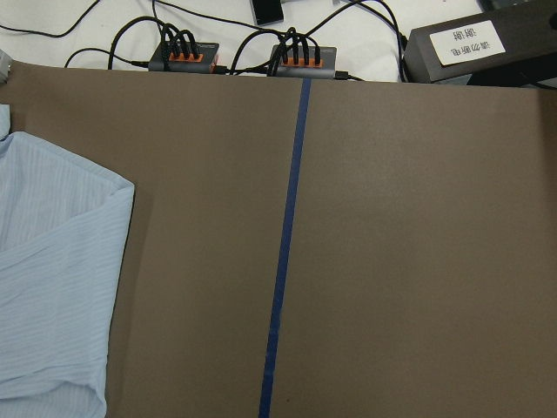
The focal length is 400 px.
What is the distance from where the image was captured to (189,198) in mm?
441

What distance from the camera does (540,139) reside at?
42.2 centimetres

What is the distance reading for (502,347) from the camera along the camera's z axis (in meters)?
0.370

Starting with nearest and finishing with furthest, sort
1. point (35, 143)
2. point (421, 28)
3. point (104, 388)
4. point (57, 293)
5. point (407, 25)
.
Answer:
point (104, 388) → point (57, 293) → point (35, 143) → point (421, 28) → point (407, 25)

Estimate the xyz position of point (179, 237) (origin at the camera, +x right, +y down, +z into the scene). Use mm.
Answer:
(-107, 32, 430)

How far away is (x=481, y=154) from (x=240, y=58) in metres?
0.366

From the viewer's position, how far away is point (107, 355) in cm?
40.3

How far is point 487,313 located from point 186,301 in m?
0.293

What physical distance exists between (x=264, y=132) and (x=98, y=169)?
0.636ft

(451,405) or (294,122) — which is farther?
(294,122)

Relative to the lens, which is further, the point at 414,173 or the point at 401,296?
the point at 414,173

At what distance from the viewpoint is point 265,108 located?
46.3 centimetres

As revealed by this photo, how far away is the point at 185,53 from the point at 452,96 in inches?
14.19

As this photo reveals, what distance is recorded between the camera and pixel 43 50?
654 millimetres

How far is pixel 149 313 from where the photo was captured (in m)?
0.411

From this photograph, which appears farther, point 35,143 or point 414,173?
point 35,143

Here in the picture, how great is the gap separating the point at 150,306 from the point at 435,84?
15.40 inches

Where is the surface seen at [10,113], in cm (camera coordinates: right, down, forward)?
(-33.1, -11.6, 49.4)

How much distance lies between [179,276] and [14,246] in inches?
7.69

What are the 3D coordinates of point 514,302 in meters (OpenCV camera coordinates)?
(0.223, 0.090, 0.380)

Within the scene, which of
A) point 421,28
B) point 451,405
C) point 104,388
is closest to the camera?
point 451,405

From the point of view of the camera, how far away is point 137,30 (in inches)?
25.24

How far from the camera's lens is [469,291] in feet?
1.269
